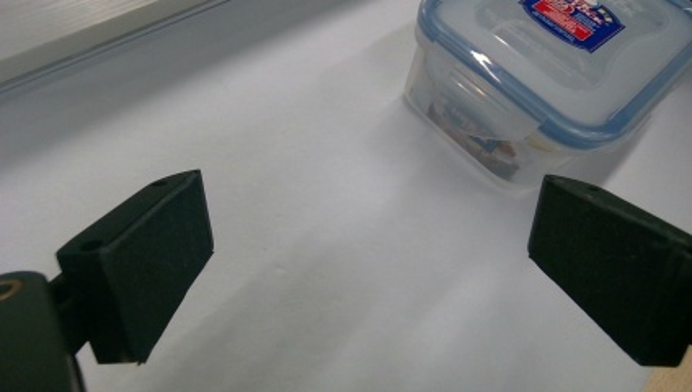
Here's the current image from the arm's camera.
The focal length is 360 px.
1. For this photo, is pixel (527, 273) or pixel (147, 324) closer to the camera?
pixel (147, 324)
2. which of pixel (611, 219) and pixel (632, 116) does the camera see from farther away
pixel (632, 116)
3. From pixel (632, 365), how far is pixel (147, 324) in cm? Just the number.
16.8
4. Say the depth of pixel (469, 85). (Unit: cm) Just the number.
13.8
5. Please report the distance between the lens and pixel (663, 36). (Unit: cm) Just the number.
15.1
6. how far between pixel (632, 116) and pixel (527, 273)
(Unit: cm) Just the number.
7.1
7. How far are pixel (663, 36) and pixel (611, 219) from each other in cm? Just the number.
13.6
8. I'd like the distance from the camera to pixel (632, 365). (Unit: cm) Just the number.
13.6
